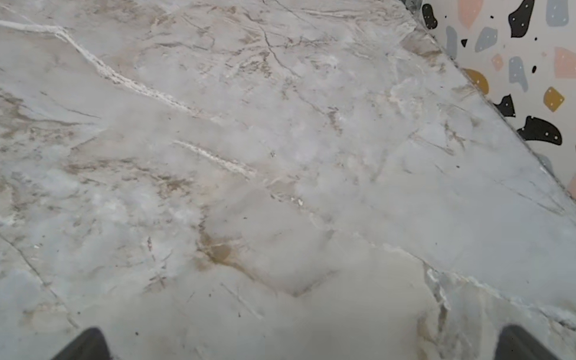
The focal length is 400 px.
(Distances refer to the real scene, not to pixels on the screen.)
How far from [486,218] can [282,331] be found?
165 mm

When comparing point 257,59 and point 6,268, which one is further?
point 257,59

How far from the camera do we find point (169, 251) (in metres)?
0.248

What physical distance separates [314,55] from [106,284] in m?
0.276

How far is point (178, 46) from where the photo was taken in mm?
390

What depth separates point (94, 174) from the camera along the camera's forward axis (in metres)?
0.280

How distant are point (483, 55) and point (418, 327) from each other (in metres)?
0.368

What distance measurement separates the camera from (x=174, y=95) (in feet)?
1.119

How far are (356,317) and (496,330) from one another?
8.1cm

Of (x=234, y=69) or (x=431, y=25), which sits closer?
(x=234, y=69)

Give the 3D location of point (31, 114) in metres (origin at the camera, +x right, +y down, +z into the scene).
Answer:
(-0.197, -0.049, 0.311)

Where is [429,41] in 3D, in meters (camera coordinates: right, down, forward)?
(0.170, -0.156, 0.452)

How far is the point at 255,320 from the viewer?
0.742 feet

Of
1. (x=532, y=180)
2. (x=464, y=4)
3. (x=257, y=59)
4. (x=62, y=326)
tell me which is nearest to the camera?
(x=62, y=326)

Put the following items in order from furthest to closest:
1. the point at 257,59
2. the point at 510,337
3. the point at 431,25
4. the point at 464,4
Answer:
the point at 431,25, the point at 464,4, the point at 257,59, the point at 510,337

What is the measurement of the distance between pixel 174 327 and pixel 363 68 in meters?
0.286

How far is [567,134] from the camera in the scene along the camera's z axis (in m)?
0.374

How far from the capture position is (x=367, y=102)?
0.361 metres

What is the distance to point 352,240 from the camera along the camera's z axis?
0.868ft

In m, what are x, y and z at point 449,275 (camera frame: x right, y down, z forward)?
(0.101, 0.054, 0.254)

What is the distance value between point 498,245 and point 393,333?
103 millimetres

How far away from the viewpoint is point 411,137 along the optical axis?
33.6cm

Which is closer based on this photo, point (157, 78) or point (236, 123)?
point (236, 123)
